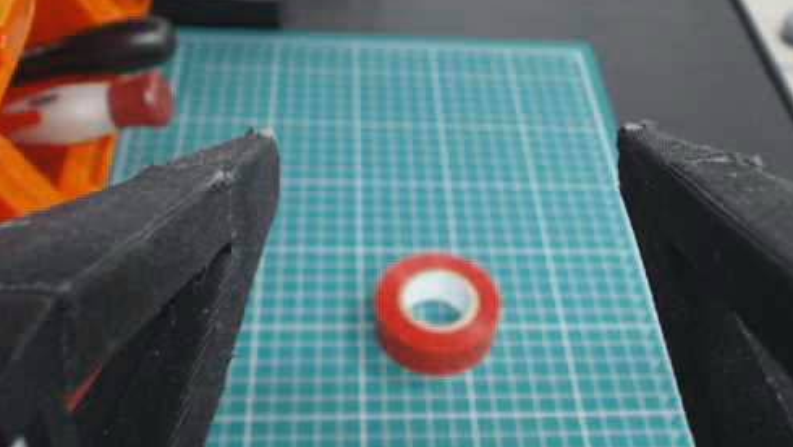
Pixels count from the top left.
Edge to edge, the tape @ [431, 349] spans 5.8 cm.
